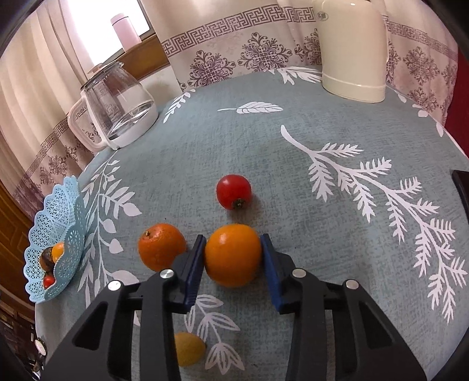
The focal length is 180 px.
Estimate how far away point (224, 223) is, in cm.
14.9
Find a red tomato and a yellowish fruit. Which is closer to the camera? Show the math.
Red tomato: at (233, 188), depth: about 13.9 cm
Yellowish fruit: at (189, 345), depth: about 7.8 cm
Comparison: 7.8 < 13.9
Answer: yellowish fruit
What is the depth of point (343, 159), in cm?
14.7
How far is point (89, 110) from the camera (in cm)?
26.4
